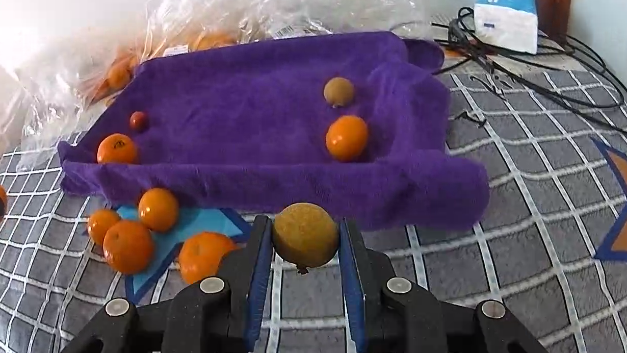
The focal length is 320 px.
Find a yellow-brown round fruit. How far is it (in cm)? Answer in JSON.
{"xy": [306, 235], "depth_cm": 10.3}
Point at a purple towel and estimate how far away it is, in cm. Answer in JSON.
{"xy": [258, 114], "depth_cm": 30.6}
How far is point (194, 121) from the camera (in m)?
0.319
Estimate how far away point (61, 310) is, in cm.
16.5
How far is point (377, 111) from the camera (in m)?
0.269
